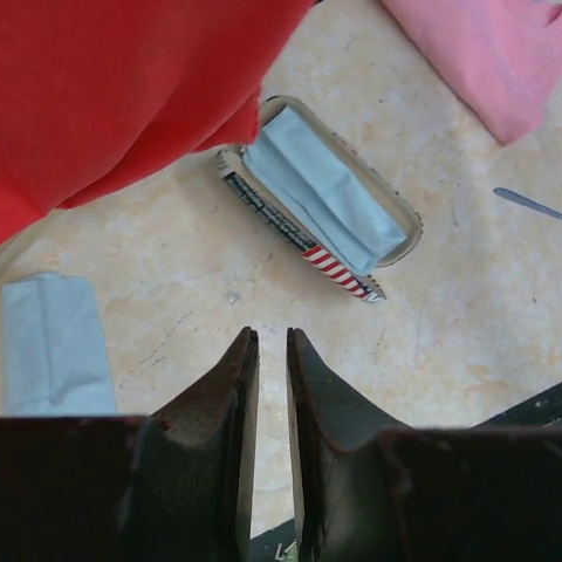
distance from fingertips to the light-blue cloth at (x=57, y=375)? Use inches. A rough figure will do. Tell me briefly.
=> The gap is 7 inches.
